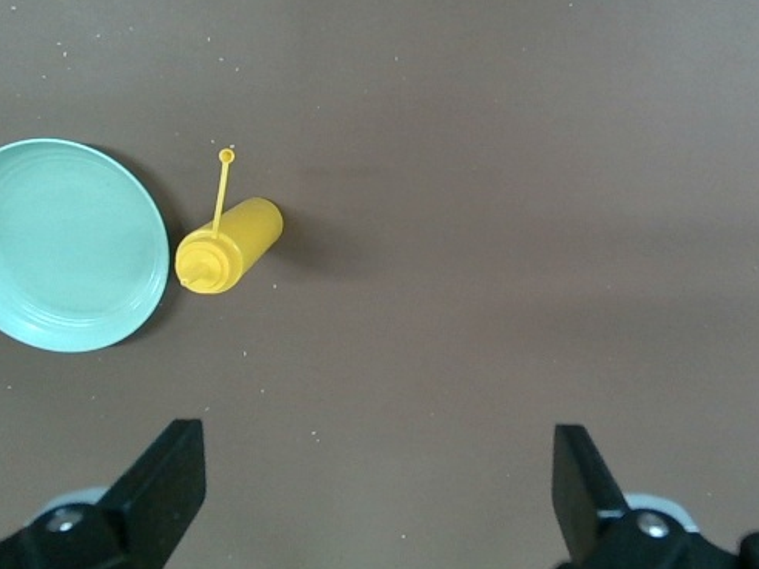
Euclidean distance, fingertips → the yellow squeeze bottle?
Options: 55.4 cm | 7.6 cm | 14.7 cm | 28.5 cm
28.5 cm
